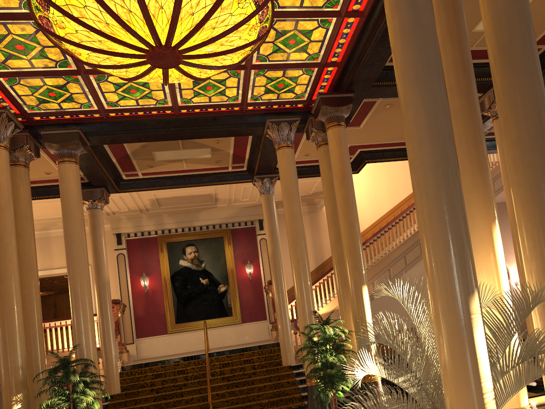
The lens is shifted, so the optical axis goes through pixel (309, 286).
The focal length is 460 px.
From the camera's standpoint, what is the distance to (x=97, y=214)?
11.2 m

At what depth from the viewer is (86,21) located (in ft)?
17.6

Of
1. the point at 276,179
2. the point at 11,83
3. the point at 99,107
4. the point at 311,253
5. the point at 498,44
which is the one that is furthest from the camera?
the point at 311,253

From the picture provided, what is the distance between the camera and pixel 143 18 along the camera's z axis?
5341 mm

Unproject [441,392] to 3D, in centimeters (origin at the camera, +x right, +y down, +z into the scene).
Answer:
(109, 86, 378)

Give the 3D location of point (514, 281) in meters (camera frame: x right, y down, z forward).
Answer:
(8.44, -0.21, 18.96)

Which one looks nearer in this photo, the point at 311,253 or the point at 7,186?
the point at 7,186

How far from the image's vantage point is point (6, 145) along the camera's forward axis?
7341 mm

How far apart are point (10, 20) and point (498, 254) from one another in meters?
6.35

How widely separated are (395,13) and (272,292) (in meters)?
10.00

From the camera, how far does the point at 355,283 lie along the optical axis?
8092 millimetres

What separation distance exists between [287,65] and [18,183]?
4990 millimetres

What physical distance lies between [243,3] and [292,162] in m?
3.51

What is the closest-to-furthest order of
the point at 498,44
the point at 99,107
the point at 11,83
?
the point at 498,44 < the point at 11,83 < the point at 99,107

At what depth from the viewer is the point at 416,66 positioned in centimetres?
334

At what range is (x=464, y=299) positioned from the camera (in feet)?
10.5

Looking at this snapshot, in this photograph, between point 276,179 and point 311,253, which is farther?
point 311,253

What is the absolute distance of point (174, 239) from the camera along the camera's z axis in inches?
640

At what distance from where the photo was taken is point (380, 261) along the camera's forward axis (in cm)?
1386

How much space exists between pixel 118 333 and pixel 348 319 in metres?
6.72

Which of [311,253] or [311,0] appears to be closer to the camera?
[311,0]

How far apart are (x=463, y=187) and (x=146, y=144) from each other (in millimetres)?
7724

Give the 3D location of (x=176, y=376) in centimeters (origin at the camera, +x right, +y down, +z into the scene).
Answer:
(-325, 222, 1147)
